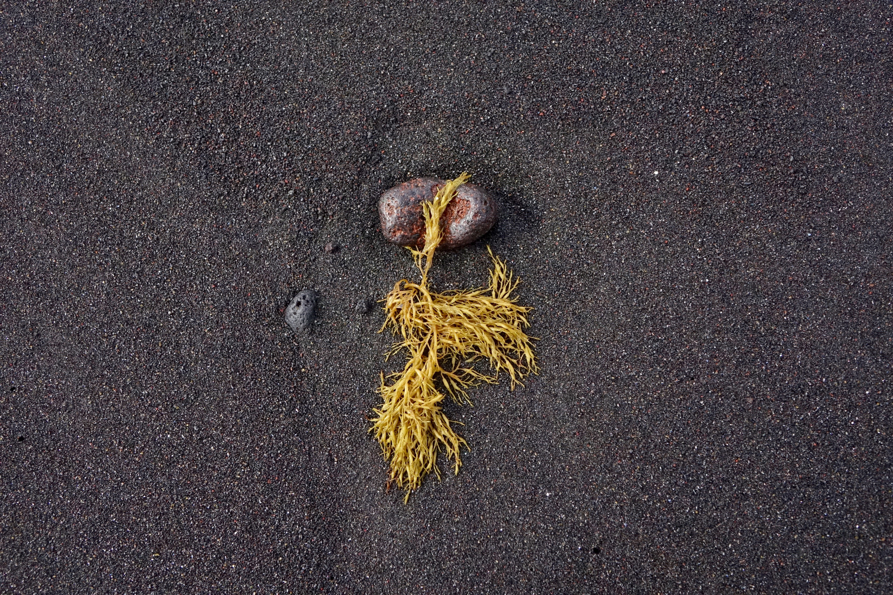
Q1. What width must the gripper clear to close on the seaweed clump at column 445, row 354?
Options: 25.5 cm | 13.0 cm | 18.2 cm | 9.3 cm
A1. 9.3 cm

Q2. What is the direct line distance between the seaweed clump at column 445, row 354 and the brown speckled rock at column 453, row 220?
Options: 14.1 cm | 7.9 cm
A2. 7.9 cm

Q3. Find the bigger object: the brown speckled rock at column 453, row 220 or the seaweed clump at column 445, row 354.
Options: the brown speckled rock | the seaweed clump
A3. the seaweed clump

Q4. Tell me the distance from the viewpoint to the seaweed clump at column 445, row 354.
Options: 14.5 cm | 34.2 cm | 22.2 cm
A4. 34.2 cm

